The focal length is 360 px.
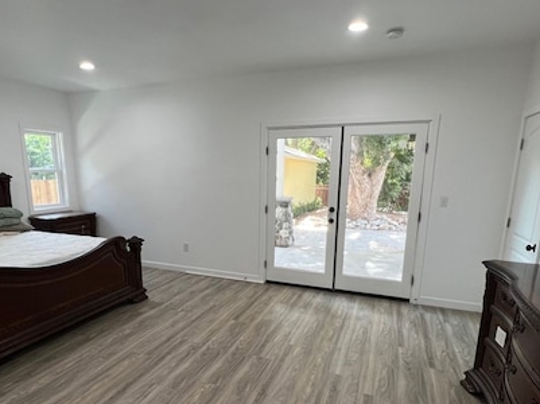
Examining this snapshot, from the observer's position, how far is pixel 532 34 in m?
3.23

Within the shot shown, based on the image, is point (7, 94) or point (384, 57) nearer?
point (384, 57)

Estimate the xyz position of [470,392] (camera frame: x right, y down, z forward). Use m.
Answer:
(1.31, 1.25, 2.26)

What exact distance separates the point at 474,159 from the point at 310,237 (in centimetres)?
183

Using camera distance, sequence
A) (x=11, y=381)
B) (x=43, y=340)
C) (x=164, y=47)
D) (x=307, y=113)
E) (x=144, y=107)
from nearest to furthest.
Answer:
(x=11, y=381) < (x=43, y=340) < (x=164, y=47) < (x=307, y=113) < (x=144, y=107)

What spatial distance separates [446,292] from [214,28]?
3.38 meters

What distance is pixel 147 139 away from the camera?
4.94 meters

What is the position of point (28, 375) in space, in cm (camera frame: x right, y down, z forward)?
(-170, 122, 228)

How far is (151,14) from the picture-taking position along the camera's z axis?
277 cm

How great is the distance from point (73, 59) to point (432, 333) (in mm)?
4410

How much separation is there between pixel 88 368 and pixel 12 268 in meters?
0.92

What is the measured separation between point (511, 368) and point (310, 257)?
267cm

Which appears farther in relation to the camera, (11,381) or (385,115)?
(385,115)

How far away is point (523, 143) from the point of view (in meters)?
3.38

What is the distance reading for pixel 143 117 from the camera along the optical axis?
4926 millimetres

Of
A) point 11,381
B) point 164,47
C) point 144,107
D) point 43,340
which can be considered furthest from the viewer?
point 144,107

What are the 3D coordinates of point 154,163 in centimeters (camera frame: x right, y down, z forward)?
(-162, -50, 494)

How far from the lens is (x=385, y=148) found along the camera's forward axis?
3933 mm

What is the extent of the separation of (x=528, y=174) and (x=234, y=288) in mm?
3096

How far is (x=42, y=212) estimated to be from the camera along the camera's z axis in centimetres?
493

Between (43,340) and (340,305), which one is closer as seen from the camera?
(43,340)

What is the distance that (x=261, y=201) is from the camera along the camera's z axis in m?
4.41

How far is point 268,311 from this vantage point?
3.56m
